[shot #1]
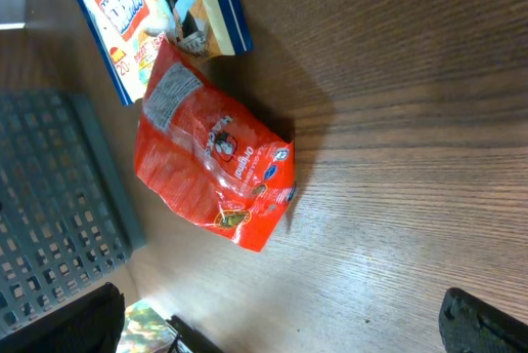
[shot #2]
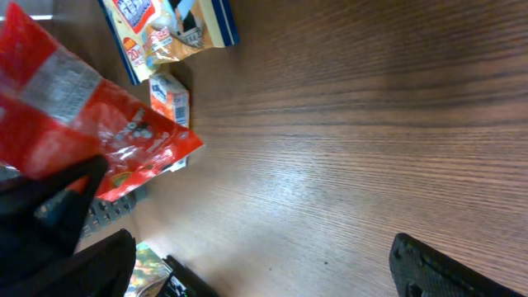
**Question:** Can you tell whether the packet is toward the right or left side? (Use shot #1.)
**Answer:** left

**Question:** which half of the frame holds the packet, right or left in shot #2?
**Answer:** left

